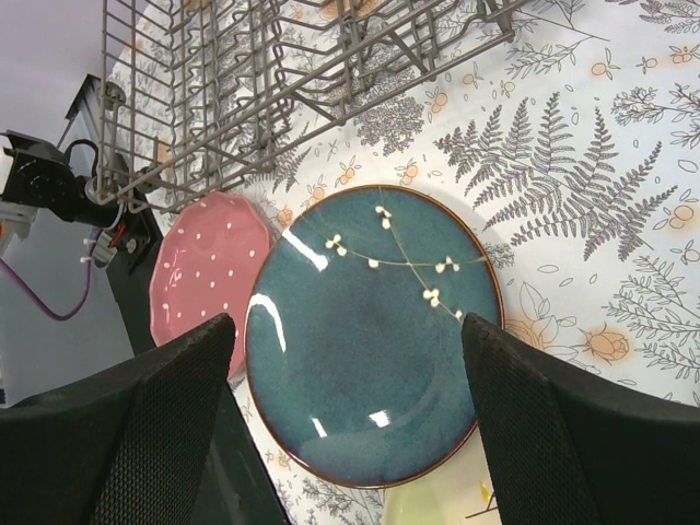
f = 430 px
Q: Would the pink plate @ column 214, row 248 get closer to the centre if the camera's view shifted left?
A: Yes.
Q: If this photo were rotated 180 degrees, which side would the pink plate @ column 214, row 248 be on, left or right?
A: Right.
